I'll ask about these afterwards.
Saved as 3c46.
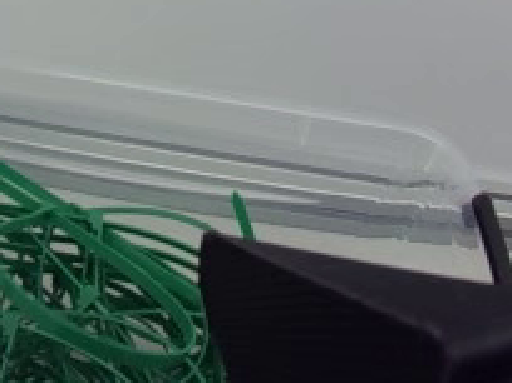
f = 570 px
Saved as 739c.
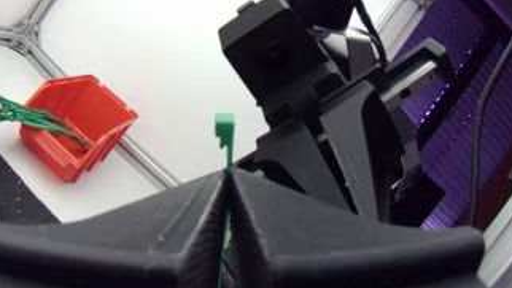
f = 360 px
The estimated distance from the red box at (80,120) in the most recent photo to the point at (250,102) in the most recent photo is 383 millimetres.
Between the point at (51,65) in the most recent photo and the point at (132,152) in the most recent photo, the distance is 313 millimetres.
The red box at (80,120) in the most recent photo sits 709 millimetres from the camera.
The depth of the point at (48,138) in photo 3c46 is 378 millimetres.
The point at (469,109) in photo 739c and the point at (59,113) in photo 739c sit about 2689 millimetres from each other.
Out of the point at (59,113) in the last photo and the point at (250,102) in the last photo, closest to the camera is the point at (59,113) in the last photo.
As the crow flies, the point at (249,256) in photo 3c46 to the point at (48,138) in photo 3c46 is 331 millimetres.
